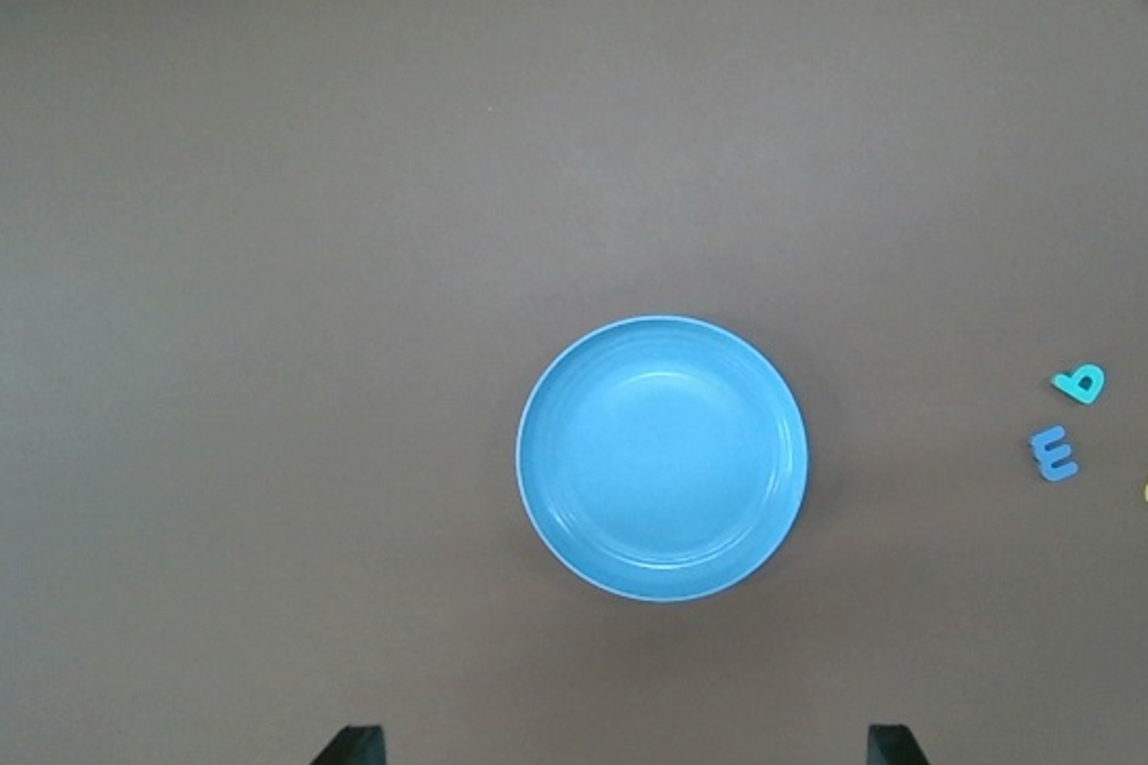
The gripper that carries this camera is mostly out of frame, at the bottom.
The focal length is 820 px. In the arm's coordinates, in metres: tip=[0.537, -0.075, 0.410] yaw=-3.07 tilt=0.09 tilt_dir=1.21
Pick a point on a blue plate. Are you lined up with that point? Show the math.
Blue plate: at (662, 458)
Spot straight below the gripper: (689, 422)
Offset right in the picture ≈ -0.019 m
Offset up in the picture ≈ -0.025 m
Picture right, in the arm's axes = (cos(yaw), sin(yaw)) = (cos(-3.07), sin(-3.07)) = (-0.997, -0.072)
Picture up, in the arm's axes = (-sin(yaw), cos(yaw)) = (0.072, -0.997)
Move = offset right * picture right + offset up * picture up = -0.019 * (-0.997, -0.072) + (-0.025) * (0.072, -0.997) = (0.017, 0.026) m
Goal = tip + move = (0.537, -0.075) + (0.017, 0.026) = (0.554, -0.049) m
Length of the move = sqrt(0.017^2 + 0.026^2) = 0.031 m
Lined up (within 0.02 m)? 0.031 >= 0.02, so no
